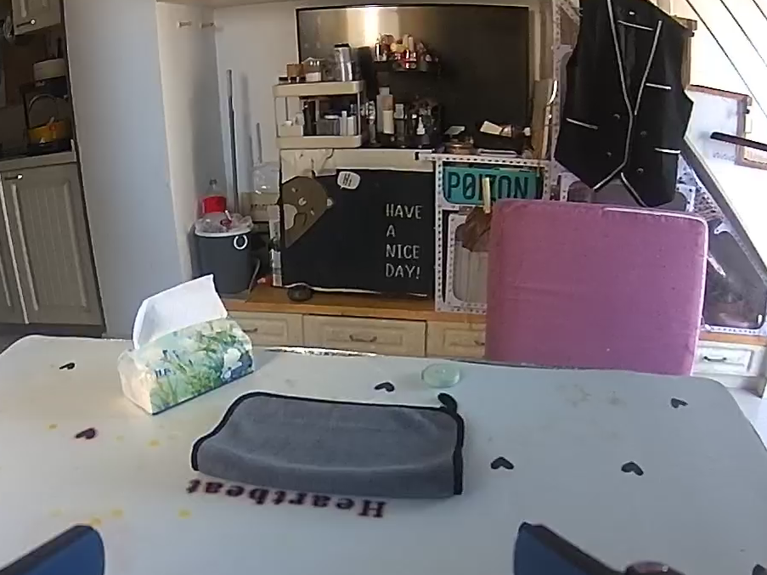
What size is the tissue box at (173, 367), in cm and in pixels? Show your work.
Real span ~ 18.9 cm
Edges: (122, 389), (248, 337)
Span in the image = sqrt((248 - 122)**2 + (389 - 337)**2) = 136 px
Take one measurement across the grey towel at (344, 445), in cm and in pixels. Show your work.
Real span ~ 29.3 cm
Edges: (195, 443), (461, 447)
Span in the image = sqrt((461 - 195)**2 + (447 - 443)**2) = 266 px
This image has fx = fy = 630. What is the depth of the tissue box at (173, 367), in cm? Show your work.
Depth = focal length * real span / span in the image = 630 * 18.9 / 136 = 87.6 cm
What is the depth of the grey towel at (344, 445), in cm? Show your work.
Depth = focal length * real span / span in the image = 630 * 29.3 / 266 = 69.4 cm
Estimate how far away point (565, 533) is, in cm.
57.5
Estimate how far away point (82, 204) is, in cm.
248.5
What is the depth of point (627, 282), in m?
1.85
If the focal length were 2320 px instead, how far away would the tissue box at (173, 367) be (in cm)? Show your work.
Depth = focal length * real span / span in the image = 2320 * 18.9 / 136 = 322.4 cm
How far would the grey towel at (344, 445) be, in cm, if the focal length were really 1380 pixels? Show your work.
Depth = focal length * real span / span in the image = 1380 * 29.3 / 266 = 152.0 cm
